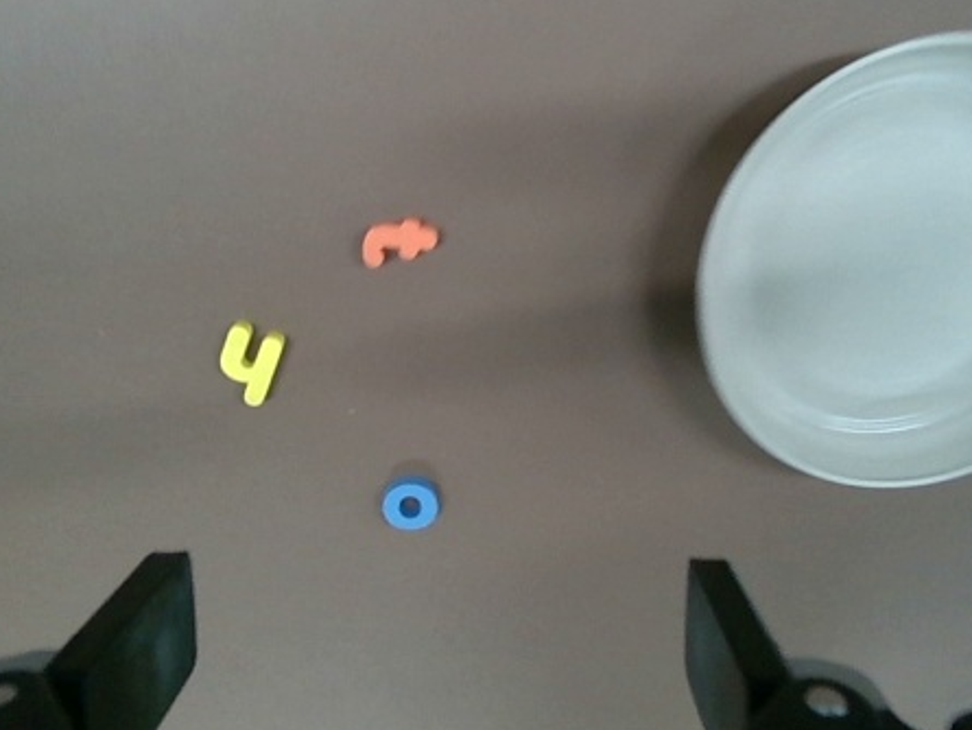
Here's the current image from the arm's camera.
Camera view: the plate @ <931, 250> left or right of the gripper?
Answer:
right
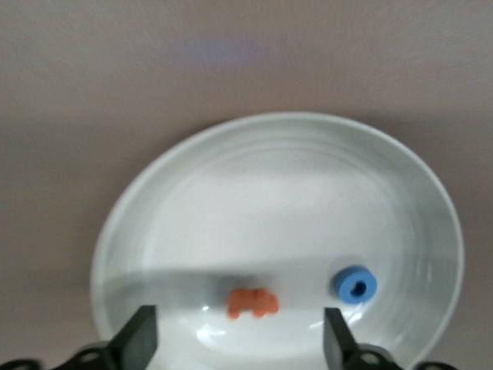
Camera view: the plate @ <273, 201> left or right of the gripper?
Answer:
right
